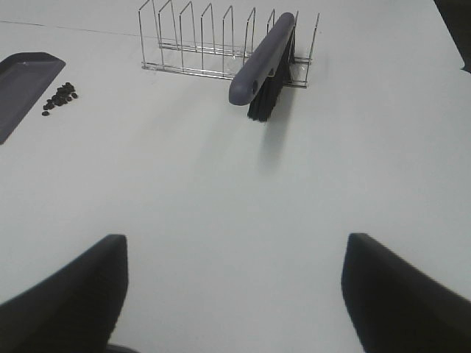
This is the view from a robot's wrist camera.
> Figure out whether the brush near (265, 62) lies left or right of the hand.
right
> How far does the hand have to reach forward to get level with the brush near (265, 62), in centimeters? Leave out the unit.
36.9
